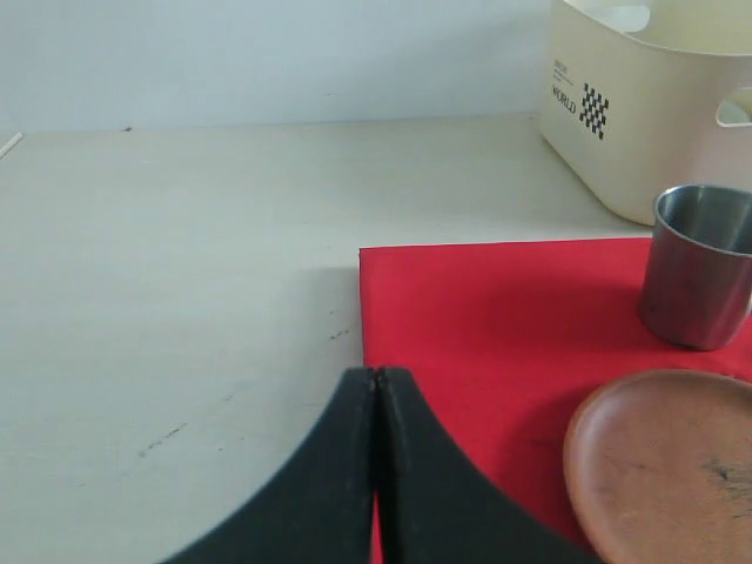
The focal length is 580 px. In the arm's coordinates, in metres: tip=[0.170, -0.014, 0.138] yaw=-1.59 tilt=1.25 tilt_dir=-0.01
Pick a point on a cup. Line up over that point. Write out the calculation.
Cup: pixel (699, 264)
Going straight down, the gripper lands: below the picture
Gap right in the picture ≈ 0.171 m
Gap up in the picture ≈ 0.169 m
Picture right, in the arm's axes = (cos(yaw), sin(yaw)) = (cos(-1.59), sin(-1.59)) = (-0.019, -1.000)
Picture up, in the arm's axes = (-sin(yaw), cos(yaw)) = (1.000, -0.019)
Move = gap right · picture right + gap up · picture up = 0.171 · (-0.019, -1.000) + 0.169 · (1.000, -0.019) = (0.166, -0.174) m
Goal = tip + move = (0.170, -0.014) + (0.166, -0.174) = (0.336, -0.188) m
Length of the move = √(0.166² + (-0.174)²) = 0.240 m
Lined up before moving (within 0.02 m)? 0.240 ≥ 0.02, so no
